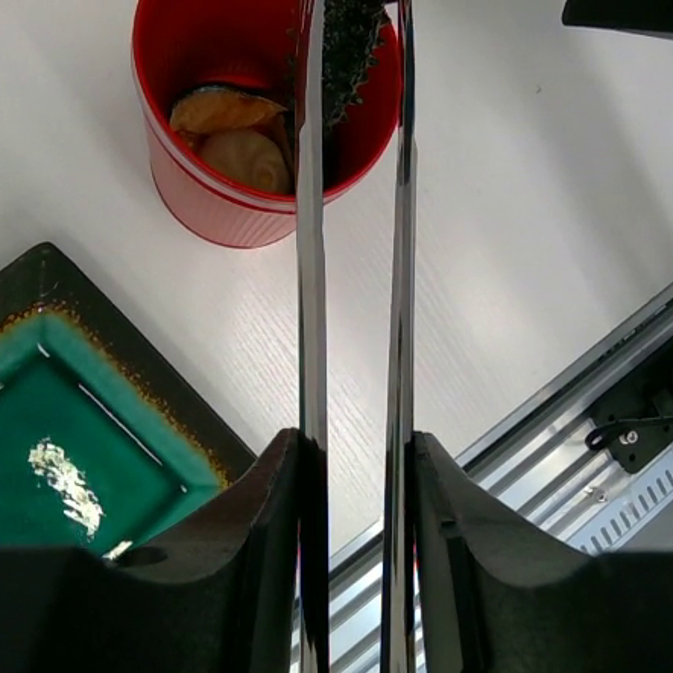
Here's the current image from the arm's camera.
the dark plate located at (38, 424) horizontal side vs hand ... left
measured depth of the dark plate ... 337mm
